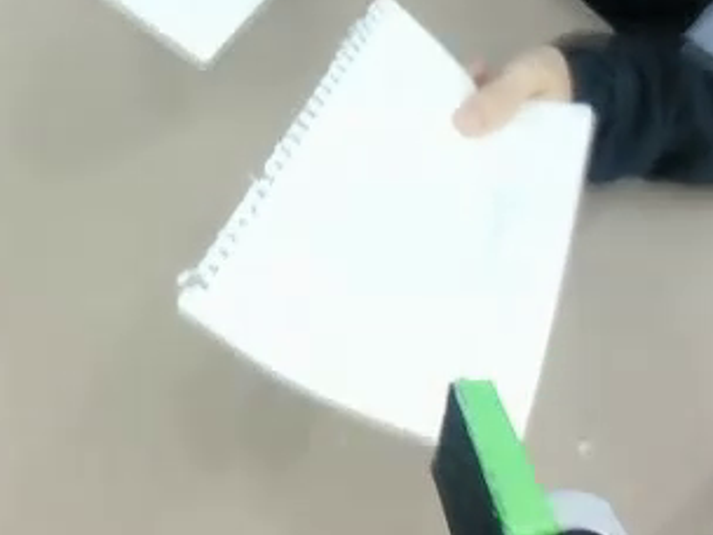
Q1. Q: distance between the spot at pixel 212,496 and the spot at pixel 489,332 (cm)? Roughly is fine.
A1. 24

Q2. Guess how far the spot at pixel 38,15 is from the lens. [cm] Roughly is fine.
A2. 57

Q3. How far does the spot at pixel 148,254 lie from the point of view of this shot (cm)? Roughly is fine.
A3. 55

